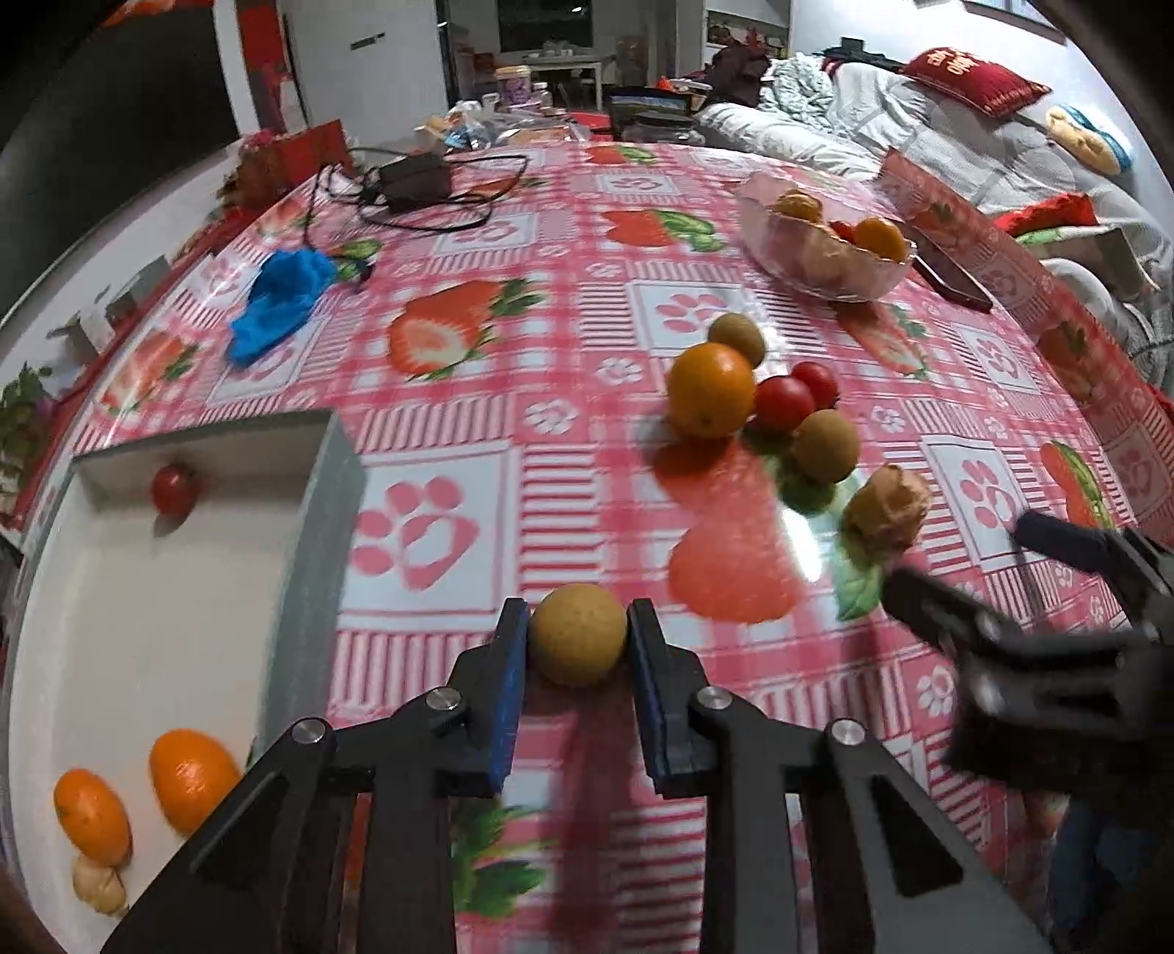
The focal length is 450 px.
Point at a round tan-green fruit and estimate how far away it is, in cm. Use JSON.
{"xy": [577, 637], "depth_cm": 10.4}
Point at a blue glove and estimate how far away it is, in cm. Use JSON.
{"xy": [291, 282], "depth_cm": 23.1}
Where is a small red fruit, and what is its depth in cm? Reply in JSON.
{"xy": [784, 398], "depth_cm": 15.5}
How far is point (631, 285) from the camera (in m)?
0.231
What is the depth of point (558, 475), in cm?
15.8
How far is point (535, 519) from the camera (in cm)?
14.9
